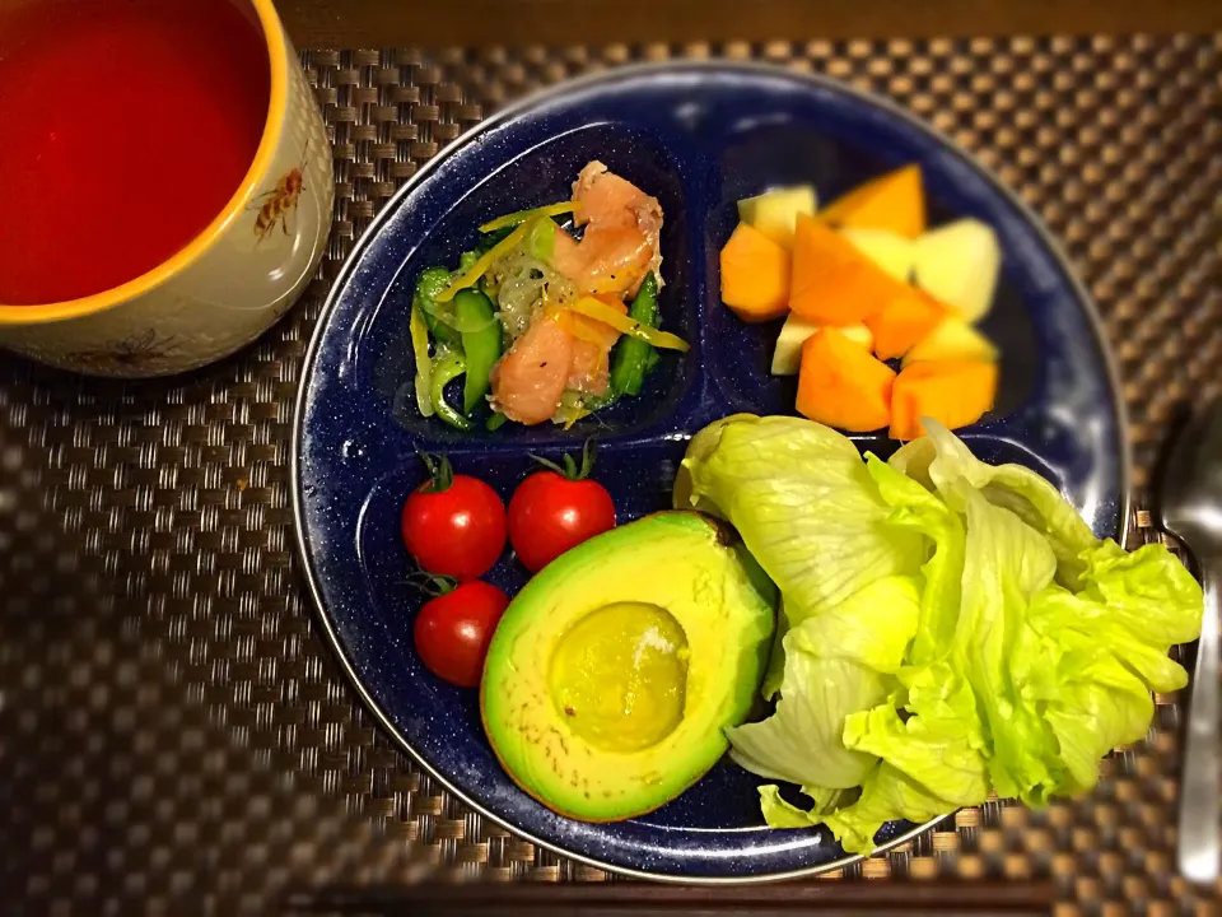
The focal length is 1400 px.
[request] If I'm looking through this camera, how far away is the avocado half near (628, 665)?
[reply] about 14.9 inches
[request] Q: distance between the surface at (1015, 702) and the blue divided plate near (681, 395)?
[reply] about 5.0 inches
[request] how far between the avocado half near (628, 665) and the white melon chunk near (800, 336)
[reply] about 4.2 inches
[request] Between the cantaloupe chunk near (835, 278) and the cherry tomato near (558, 511), what's the distance?
[reply] about 4.0 inches
